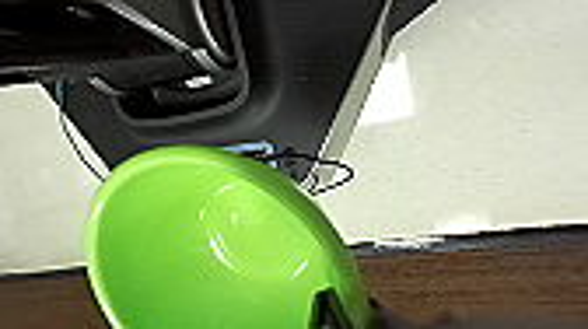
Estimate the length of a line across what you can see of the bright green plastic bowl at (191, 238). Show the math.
Real span: about 11.6 cm
Edge pixels: (89, 238), (337, 238)
Apparent span = 337 - 89 = 248 px
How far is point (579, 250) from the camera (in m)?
0.667
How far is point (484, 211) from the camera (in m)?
0.720
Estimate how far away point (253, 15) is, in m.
0.386
